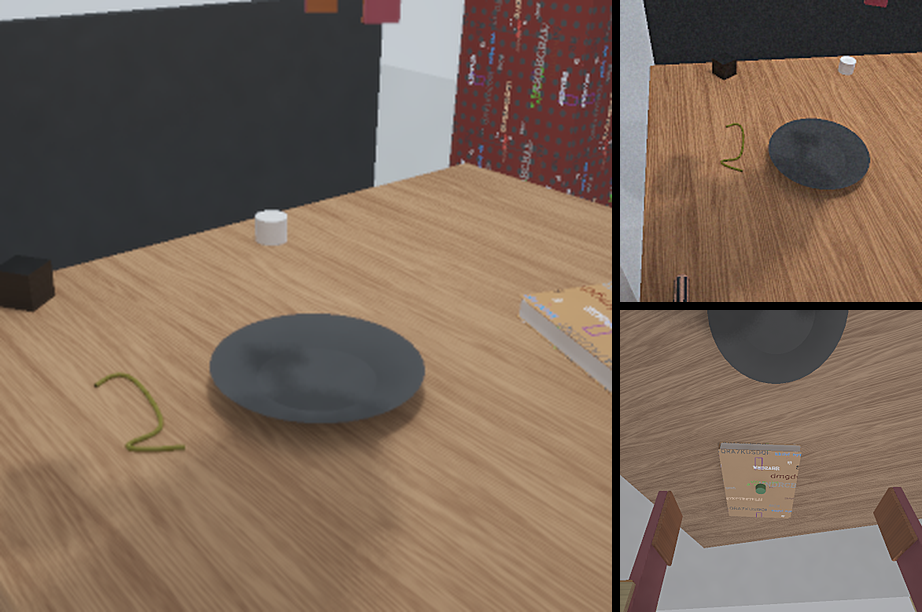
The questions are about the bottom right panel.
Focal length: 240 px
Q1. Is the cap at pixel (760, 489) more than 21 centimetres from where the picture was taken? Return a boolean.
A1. True

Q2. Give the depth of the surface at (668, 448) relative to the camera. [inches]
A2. About 18 inches

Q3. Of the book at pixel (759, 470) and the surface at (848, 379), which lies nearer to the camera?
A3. The surface at (848, 379)

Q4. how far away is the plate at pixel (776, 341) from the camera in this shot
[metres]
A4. About 0.31 metres

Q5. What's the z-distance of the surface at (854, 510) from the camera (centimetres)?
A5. About 58 centimetres

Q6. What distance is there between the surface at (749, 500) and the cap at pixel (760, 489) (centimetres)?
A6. About 6 centimetres

